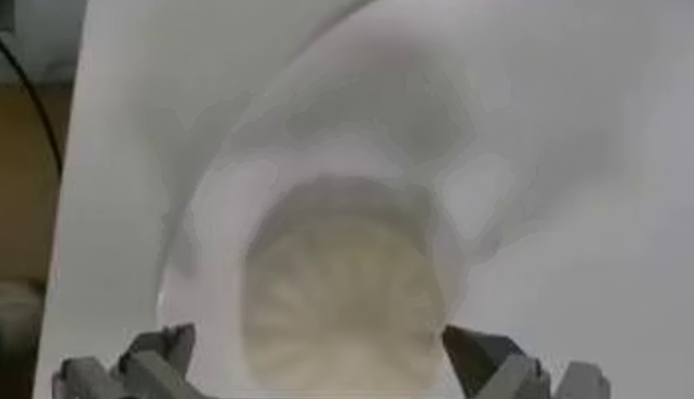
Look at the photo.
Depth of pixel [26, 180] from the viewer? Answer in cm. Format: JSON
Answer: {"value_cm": 101.6}
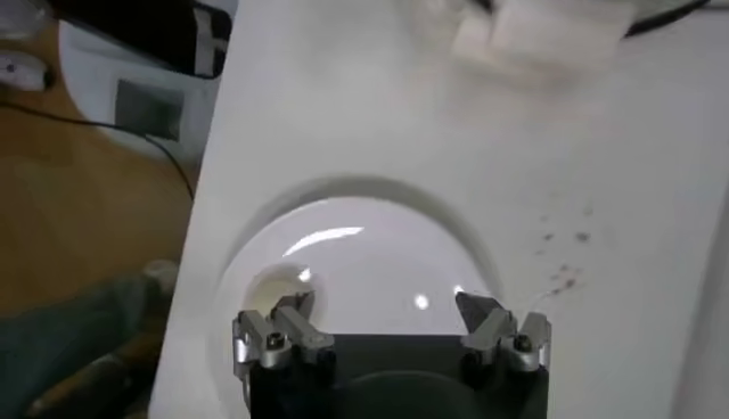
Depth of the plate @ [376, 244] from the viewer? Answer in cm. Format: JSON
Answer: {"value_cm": 41.5}
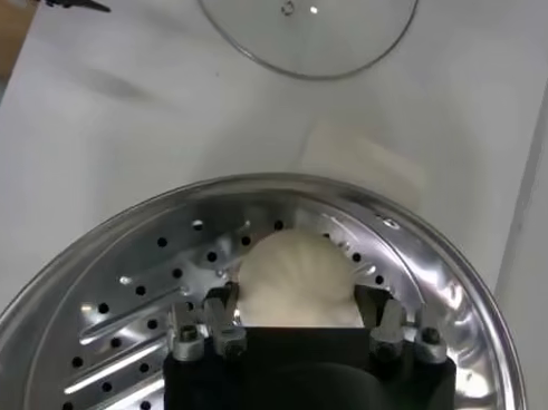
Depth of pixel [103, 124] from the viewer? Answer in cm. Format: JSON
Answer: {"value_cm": 37.4}
